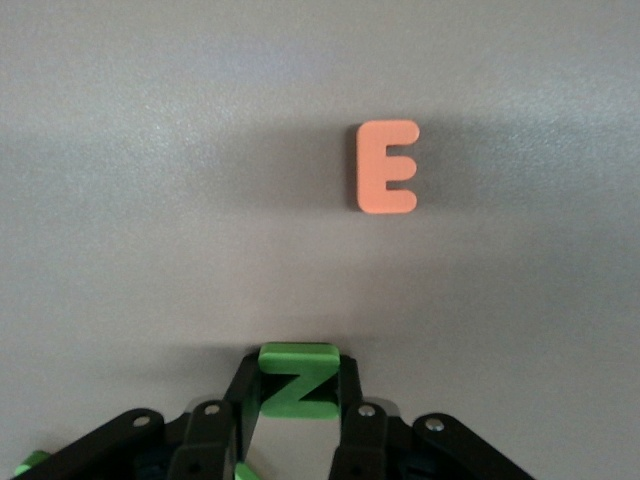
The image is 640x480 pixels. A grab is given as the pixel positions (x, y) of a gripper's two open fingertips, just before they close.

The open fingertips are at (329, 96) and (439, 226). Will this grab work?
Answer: Yes

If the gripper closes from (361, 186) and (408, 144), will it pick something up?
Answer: No

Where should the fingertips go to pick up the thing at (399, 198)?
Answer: [[324, 168], [444, 167]]

